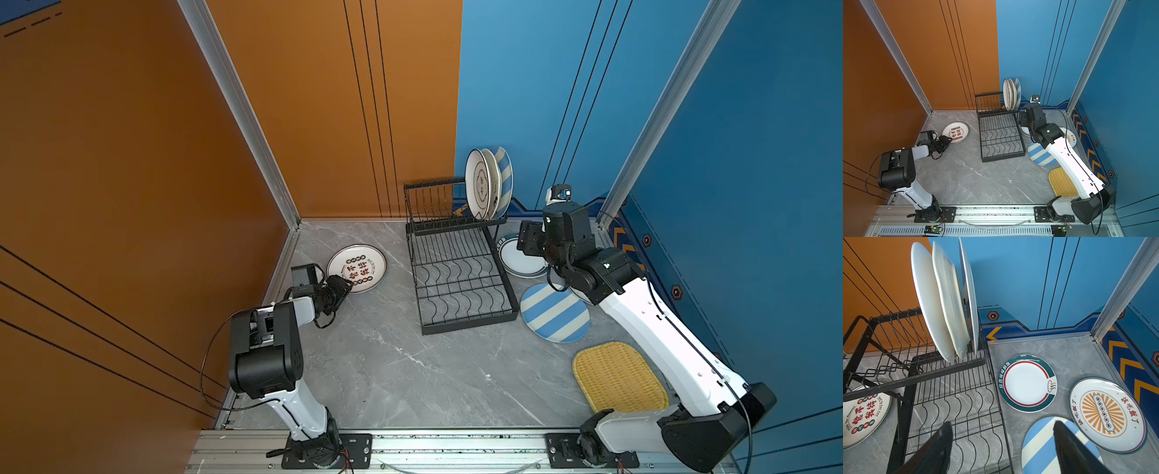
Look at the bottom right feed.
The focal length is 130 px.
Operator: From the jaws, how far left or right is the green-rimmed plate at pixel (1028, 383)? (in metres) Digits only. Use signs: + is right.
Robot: +0.091
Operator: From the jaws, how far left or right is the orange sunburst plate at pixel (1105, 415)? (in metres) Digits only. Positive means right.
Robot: +0.306
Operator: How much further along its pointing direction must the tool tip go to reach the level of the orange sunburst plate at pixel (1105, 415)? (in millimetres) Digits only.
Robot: 208
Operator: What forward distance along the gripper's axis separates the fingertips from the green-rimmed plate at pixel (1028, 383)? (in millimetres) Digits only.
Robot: 308
